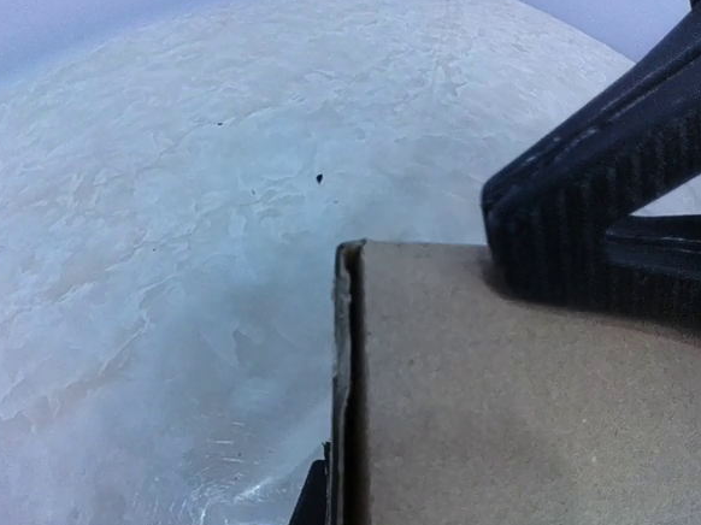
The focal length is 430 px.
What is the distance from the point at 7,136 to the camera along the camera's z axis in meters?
0.225

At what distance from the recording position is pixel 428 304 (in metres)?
0.062

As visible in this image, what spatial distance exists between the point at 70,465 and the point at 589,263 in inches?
6.36

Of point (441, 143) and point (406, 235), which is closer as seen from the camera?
point (406, 235)

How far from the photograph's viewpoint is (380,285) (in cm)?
6.4

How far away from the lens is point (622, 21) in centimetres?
42.8

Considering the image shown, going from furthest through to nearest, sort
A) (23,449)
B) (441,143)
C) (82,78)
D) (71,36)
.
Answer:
1. (71,36)
2. (82,78)
3. (441,143)
4. (23,449)

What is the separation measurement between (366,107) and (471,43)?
169 mm

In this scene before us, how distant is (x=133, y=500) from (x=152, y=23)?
40.9 centimetres

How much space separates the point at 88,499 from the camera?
109mm

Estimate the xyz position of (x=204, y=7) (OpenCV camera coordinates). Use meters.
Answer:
(-0.149, -0.264, 0.368)

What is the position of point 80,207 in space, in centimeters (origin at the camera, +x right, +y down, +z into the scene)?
(-13.9, -2.9, 18.8)

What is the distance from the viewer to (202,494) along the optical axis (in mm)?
117

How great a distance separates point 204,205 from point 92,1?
31.7cm

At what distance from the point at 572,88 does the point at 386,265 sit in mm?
346

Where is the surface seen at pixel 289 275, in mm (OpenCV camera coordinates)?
(-25, 5, 173)

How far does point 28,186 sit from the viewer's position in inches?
7.67

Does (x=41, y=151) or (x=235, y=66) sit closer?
(x=41, y=151)

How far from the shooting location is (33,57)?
0.303 meters

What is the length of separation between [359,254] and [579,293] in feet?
0.113

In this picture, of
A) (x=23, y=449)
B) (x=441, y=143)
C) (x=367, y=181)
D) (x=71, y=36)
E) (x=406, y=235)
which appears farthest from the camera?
(x=71, y=36)

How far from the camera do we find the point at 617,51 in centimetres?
45.3

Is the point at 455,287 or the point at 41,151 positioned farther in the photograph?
the point at 41,151
